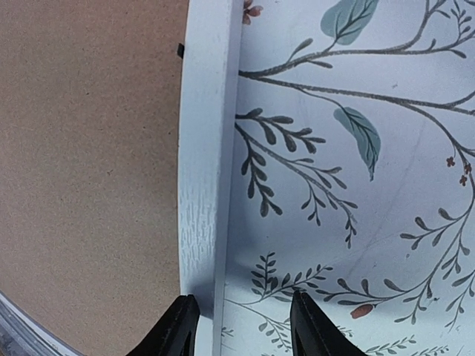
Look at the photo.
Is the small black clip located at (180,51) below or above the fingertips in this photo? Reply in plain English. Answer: The small black clip located at (180,51) appears above the fingertips in the photo.
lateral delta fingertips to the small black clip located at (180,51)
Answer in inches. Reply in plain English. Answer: Probably 0.9 in left.
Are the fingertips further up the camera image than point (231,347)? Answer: Yes.
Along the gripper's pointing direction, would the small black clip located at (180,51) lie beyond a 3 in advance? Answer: No.
